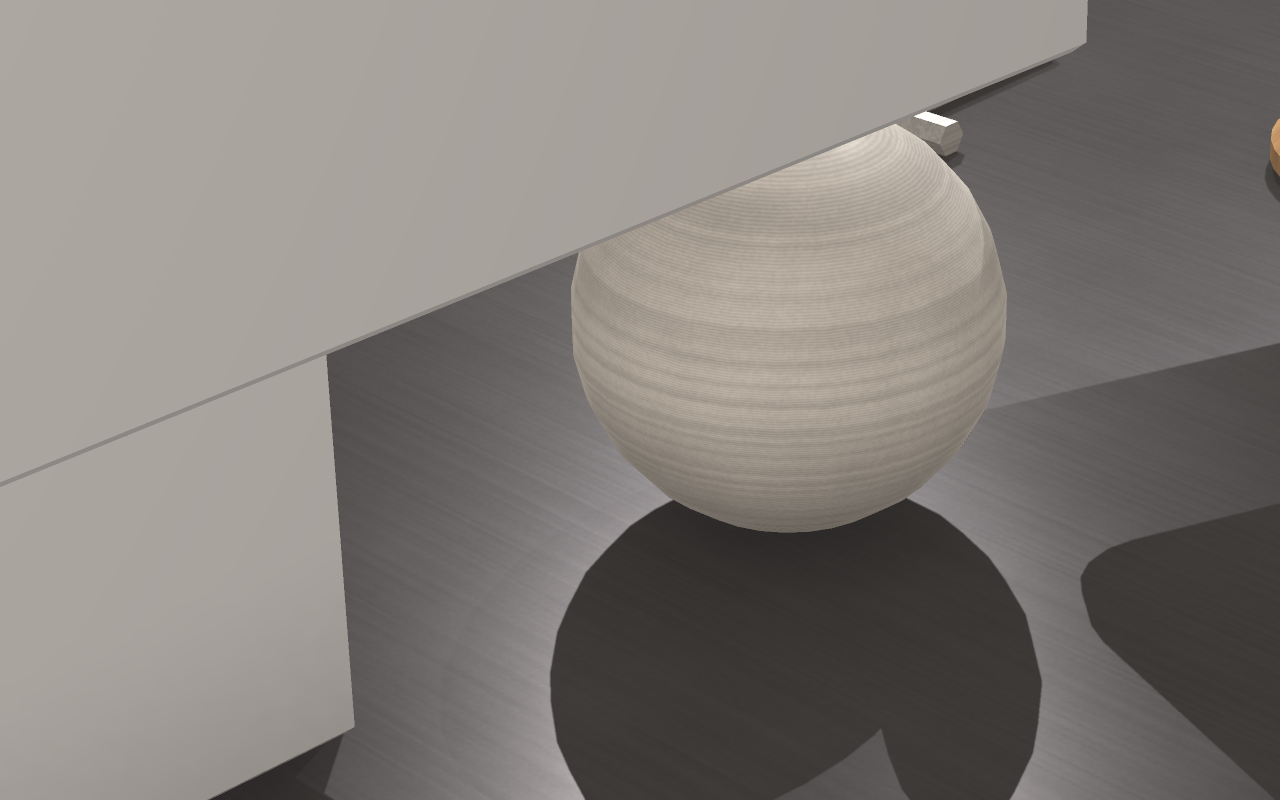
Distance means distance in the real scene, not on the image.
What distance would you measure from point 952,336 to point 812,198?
0.100 ft

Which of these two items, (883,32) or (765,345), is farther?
(765,345)

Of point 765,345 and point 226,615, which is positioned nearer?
point 226,615

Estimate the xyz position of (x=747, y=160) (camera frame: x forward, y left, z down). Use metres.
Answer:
(0.311, -0.010, -0.022)

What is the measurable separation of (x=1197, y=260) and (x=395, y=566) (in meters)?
0.180

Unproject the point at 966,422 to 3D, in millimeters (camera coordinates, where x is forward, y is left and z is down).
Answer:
(531, -51, 4)

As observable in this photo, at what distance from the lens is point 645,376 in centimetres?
51.9

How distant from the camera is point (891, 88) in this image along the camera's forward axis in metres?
0.322

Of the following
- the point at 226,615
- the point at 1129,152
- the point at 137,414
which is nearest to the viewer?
the point at 137,414

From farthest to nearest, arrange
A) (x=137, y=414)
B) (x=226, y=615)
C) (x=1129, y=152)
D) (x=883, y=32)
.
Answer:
(x=1129, y=152), (x=226, y=615), (x=883, y=32), (x=137, y=414)

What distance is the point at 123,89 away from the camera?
0.259m

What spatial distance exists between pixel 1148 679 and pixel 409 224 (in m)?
0.249

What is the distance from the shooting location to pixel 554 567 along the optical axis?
54.3 centimetres

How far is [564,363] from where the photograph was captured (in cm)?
60.8

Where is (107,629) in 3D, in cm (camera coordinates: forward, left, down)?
(45.1, 7.0, 3.0)

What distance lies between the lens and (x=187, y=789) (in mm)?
470

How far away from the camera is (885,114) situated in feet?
1.058

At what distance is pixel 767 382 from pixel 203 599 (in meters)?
0.097

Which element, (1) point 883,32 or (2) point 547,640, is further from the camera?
(2) point 547,640

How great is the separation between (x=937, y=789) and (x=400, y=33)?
0.759 feet

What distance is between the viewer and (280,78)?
0.885 ft

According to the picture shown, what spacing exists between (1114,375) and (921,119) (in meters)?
0.108

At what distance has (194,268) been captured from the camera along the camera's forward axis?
0.270 m
